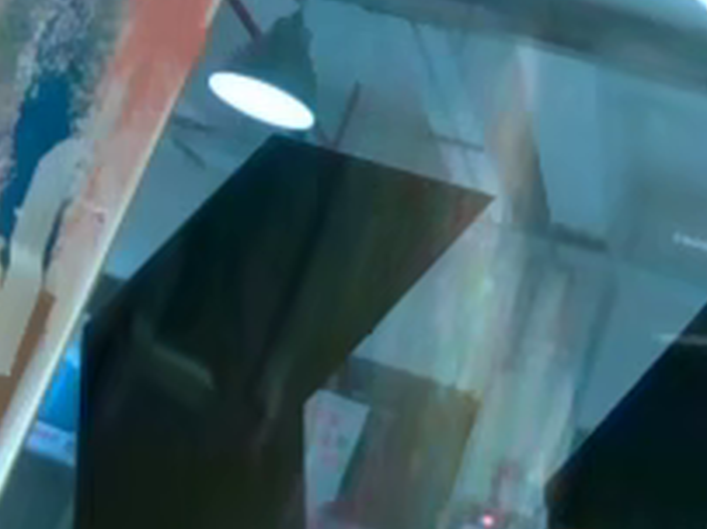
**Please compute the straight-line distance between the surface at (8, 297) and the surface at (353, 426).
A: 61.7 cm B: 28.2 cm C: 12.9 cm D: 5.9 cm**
B

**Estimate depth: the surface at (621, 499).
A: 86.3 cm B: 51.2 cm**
A

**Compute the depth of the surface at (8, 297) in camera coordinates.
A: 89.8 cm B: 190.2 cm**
A

